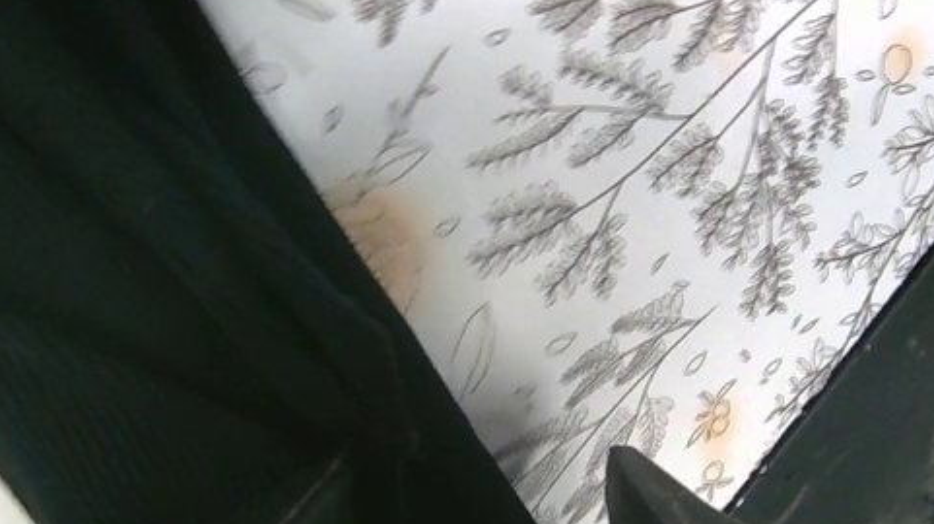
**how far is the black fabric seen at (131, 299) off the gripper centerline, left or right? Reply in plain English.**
Taken left-right from the claw, the black fabric seen at (131, 299) is located 6.2cm to the left.

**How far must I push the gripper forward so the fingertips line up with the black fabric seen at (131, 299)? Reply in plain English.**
The forward distance from the fingertips along the gripper's axis to the black fabric seen at (131, 299) is 1.2cm.

